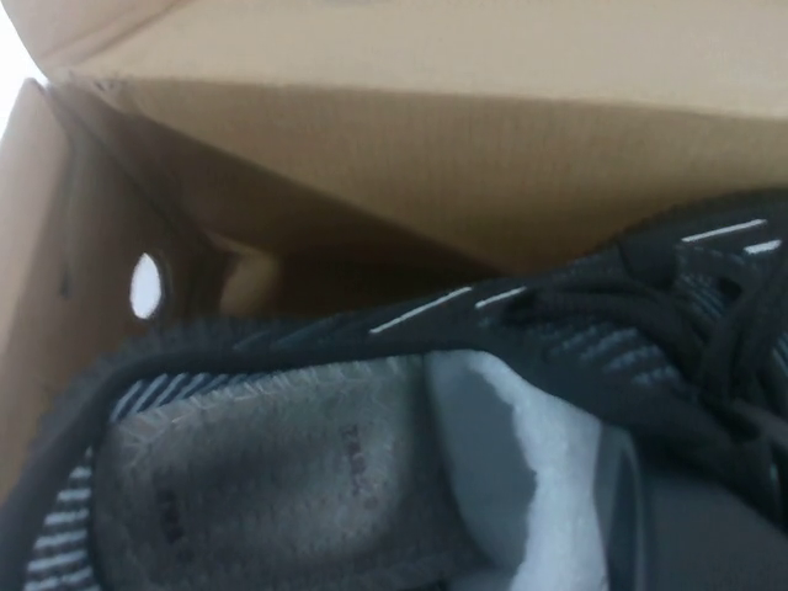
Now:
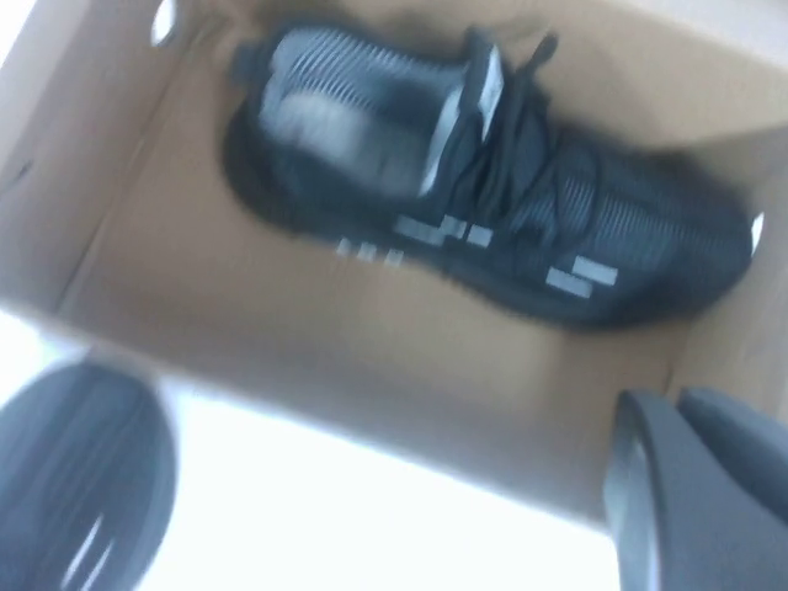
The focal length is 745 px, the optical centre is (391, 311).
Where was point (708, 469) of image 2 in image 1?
on the gripper
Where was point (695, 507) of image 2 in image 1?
on the gripper
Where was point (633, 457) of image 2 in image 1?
on the gripper
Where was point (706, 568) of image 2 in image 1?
on the gripper
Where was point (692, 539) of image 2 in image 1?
on the gripper
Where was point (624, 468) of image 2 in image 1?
on the gripper
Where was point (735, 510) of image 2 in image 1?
on the gripper
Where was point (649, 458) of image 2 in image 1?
on the gripper
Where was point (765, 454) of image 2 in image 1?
on the gripper
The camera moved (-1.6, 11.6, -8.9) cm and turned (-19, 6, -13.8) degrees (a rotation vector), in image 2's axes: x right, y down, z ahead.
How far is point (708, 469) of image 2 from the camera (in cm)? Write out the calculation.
In image 1: it moves with the camera, so can't triangulate
Depth by eye ≈ 9.1 cm
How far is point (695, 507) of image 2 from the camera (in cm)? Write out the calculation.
In image 1: it moves with the camera, so can't triangulate
Depth by eye ≈ 8.3 cm
